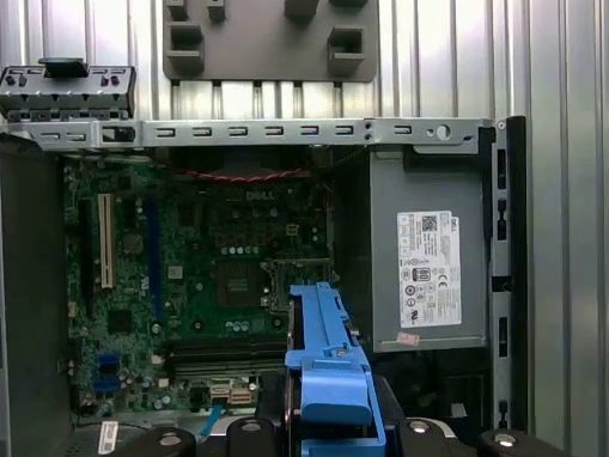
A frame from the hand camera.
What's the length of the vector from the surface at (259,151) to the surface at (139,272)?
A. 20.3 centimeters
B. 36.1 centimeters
A. 20.3 centimeters

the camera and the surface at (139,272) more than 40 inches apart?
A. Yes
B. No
B. No

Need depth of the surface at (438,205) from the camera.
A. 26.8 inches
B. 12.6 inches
B. 12.6 inches

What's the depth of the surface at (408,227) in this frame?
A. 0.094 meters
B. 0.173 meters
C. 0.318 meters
C. 0.318 meters

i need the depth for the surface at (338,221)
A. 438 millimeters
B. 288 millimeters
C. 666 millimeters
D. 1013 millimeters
A. 438 millimeters

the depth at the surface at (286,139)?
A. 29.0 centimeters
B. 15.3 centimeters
A. 29.0 centimeters

